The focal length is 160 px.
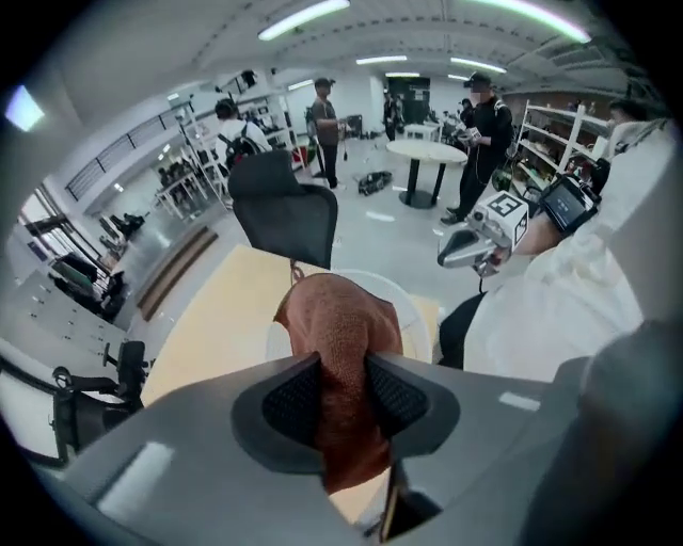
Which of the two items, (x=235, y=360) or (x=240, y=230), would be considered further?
(x=240, y=230)

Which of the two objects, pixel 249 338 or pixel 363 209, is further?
pixel 363 209

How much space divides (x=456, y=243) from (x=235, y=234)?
2.67m

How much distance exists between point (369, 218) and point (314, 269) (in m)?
1.57

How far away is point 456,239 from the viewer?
9.93 inches

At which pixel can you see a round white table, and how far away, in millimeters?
[427,149], 1511 millimeters

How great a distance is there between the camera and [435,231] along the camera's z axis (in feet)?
5.64

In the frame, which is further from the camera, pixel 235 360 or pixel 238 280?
pixel 238 280

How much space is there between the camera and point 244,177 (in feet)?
1.58

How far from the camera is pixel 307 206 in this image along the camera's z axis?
0.56 m

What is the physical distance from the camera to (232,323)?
1.749 ft

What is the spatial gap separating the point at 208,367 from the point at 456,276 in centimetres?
187.1

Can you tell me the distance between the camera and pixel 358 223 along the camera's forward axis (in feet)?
6.31

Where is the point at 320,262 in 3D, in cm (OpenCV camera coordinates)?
(-8.9, -4.5, 69.8)

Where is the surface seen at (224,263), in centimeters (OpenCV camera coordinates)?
(-60.8, -4.9, 73.6)

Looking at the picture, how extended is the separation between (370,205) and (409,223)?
1.999ft

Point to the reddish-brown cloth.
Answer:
(338,332)

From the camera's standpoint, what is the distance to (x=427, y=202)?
6.661 feet

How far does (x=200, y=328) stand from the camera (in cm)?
53.2
